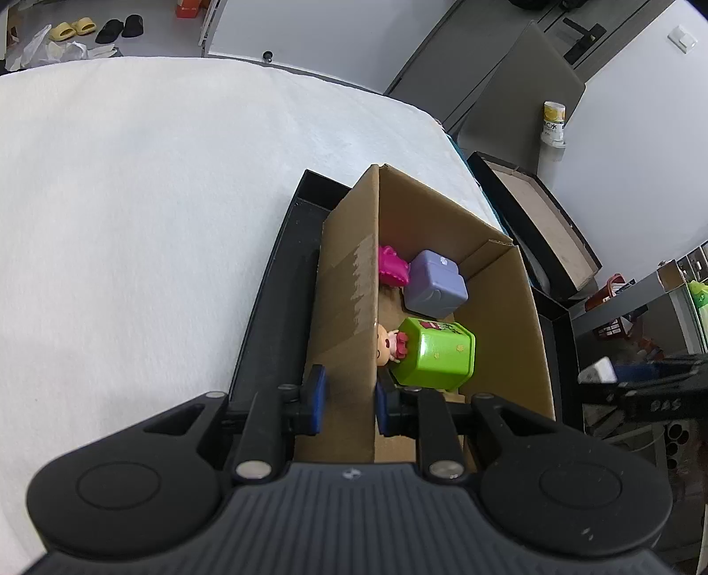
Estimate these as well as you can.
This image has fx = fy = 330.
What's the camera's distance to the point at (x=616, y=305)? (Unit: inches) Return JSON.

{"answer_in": 17.0}

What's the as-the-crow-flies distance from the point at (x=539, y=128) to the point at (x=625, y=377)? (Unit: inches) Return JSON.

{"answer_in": 30.5}

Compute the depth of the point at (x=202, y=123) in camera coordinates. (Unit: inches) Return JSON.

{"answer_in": 11.2}

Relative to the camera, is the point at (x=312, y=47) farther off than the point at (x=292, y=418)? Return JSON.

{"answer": true}

